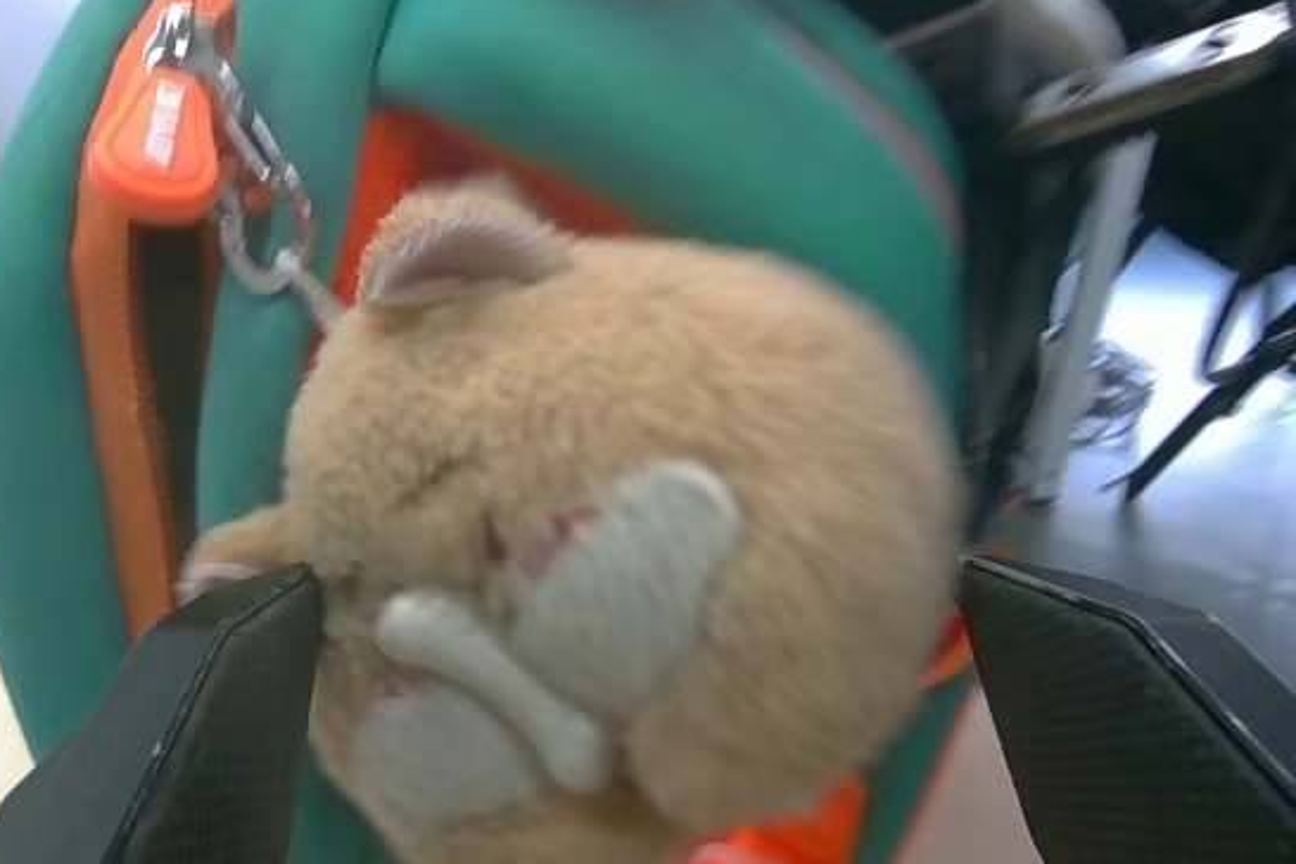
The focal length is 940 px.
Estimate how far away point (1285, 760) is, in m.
0.06
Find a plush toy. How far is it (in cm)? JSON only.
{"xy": [623, 504], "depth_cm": 8.6}
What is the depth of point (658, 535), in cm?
8.6
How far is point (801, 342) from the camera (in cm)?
9.0
